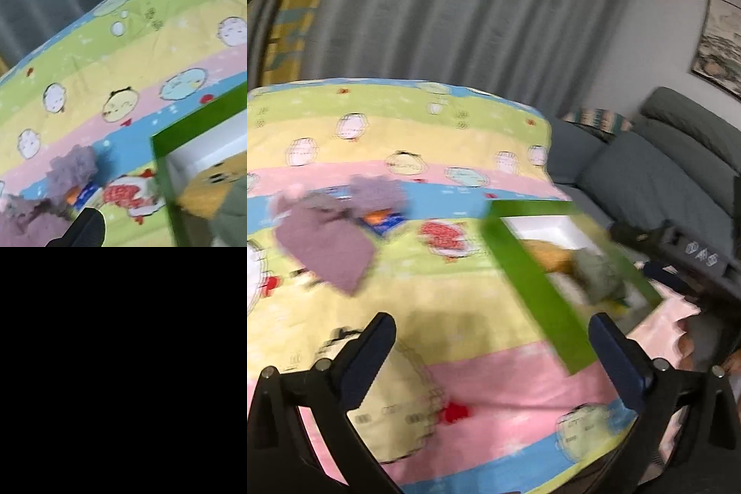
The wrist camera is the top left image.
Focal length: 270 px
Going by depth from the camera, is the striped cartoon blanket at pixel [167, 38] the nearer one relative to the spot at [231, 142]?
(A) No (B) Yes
A

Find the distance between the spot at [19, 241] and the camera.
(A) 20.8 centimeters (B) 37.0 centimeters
B

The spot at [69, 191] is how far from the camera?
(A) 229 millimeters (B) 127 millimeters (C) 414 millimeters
C

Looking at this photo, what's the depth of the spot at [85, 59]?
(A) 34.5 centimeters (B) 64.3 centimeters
B

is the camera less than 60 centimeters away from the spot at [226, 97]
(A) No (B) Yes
B

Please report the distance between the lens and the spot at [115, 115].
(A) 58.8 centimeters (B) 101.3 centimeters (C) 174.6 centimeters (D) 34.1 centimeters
A

